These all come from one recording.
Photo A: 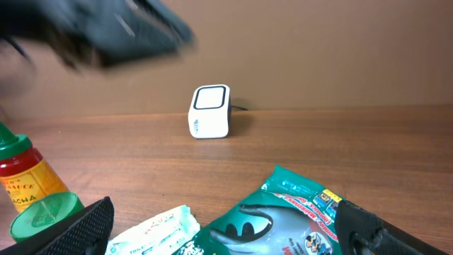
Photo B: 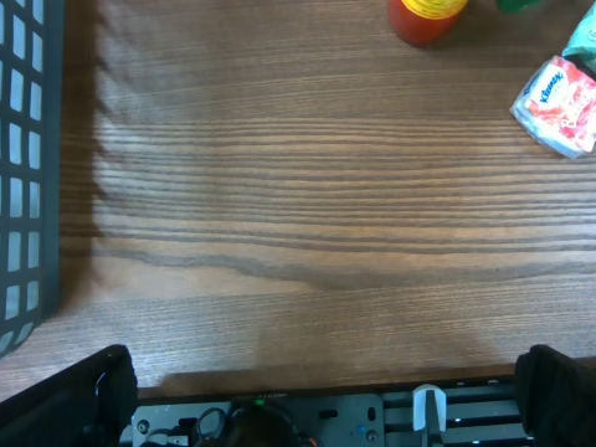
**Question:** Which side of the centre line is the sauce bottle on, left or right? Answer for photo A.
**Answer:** left

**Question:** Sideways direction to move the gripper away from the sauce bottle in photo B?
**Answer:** left

